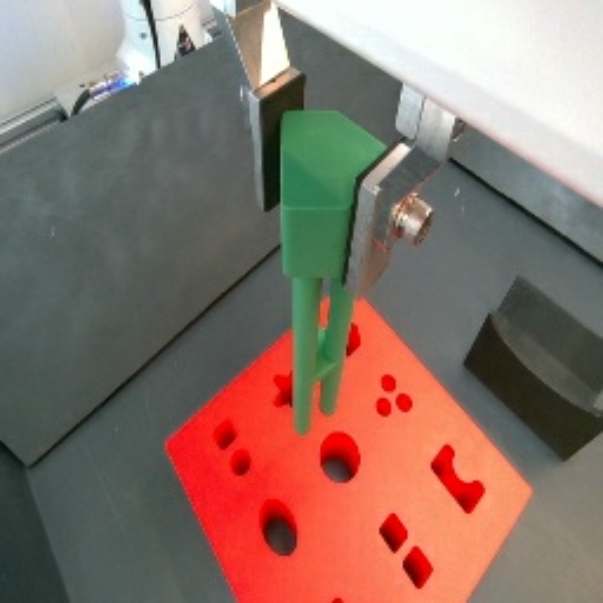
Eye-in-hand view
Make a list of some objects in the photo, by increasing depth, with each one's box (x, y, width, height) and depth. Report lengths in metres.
- red board with holes: [167, 302, 363, 301]; 0.309 m
- black curved block: [464, 278, 139, 181]; 0.416 m

